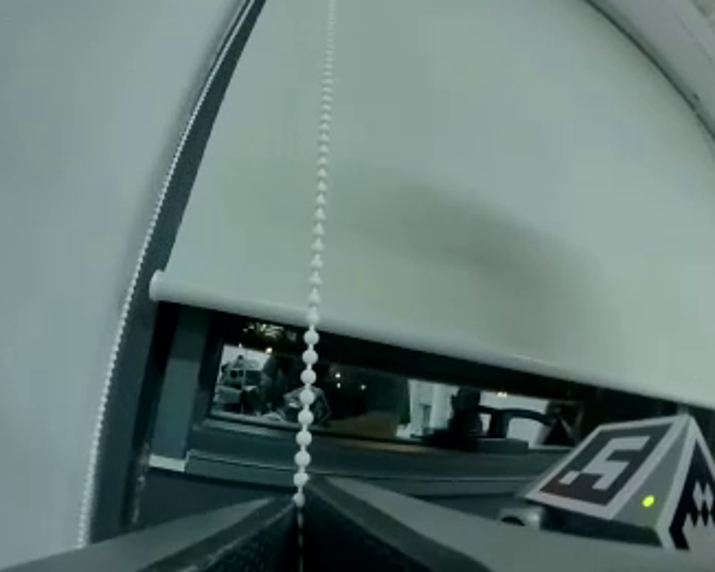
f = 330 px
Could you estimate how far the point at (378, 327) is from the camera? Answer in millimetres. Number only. 253
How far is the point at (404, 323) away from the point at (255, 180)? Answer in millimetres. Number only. 163
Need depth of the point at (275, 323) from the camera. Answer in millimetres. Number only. 237
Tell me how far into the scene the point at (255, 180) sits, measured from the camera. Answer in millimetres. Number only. 252
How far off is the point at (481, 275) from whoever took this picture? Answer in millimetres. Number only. 304
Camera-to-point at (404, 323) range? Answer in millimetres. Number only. 261
